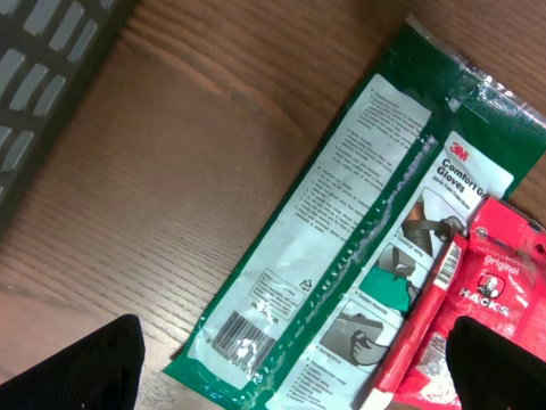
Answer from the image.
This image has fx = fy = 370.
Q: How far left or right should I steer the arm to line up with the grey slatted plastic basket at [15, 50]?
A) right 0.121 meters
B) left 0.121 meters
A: B
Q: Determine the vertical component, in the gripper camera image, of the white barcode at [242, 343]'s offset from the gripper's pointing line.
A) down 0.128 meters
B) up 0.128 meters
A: A
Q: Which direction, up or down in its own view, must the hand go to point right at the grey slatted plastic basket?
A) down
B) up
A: B
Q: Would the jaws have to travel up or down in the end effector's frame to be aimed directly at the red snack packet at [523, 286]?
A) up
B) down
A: B
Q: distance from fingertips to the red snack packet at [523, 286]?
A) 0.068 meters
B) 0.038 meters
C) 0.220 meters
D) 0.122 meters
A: C
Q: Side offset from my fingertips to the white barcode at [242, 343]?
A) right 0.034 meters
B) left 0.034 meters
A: B
